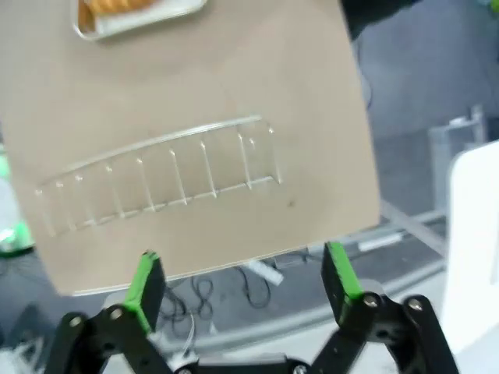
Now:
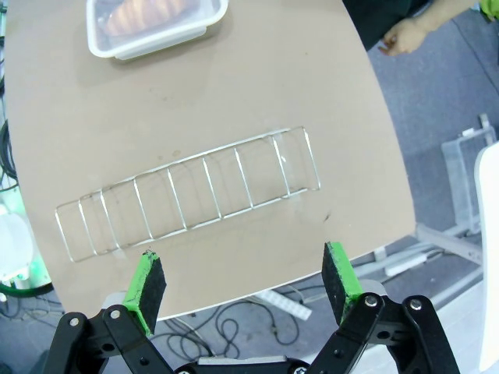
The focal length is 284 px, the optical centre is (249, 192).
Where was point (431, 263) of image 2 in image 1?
[405, 243]
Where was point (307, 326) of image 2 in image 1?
[278, 291]
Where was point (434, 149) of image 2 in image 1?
[420, 132]
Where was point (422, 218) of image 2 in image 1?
[401, 198]
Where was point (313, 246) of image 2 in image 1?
[274, 231]
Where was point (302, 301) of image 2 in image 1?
[274, 264]
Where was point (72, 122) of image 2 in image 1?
[53, 101]
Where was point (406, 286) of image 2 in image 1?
[378, 262]
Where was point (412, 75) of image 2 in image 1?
[407, 57]
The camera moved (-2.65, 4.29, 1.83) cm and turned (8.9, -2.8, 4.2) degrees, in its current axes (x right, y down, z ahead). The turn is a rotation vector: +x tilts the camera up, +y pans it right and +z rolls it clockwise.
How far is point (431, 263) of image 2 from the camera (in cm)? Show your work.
In image 1: (405, 243)
Lens distortion: too large to triangulate
Depth ≈ 133.9 cm
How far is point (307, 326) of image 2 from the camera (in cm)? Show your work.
In image 1: (278, 291)
Lens distortion: too large to triangulate
Depth ≈ 131.8 cm
